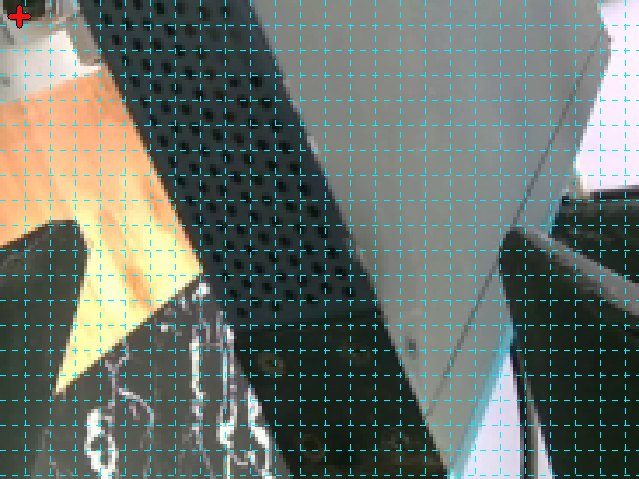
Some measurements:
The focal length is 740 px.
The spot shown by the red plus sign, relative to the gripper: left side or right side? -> left
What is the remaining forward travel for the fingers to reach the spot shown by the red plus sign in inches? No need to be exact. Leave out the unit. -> 10
